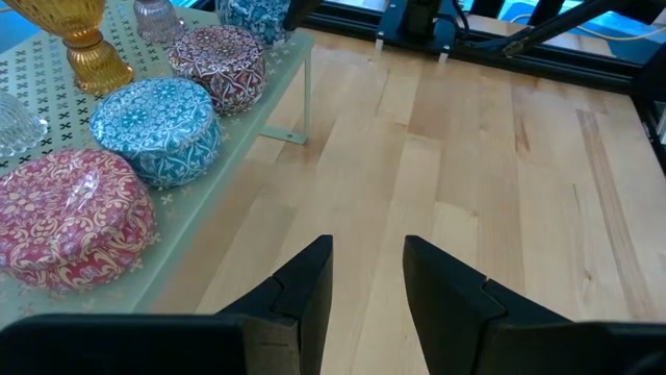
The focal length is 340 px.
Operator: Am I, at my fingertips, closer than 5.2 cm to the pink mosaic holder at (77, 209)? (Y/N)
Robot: N
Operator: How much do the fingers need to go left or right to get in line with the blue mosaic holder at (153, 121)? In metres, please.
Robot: 0.107 m left
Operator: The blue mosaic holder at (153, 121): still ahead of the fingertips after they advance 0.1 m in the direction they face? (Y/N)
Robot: N
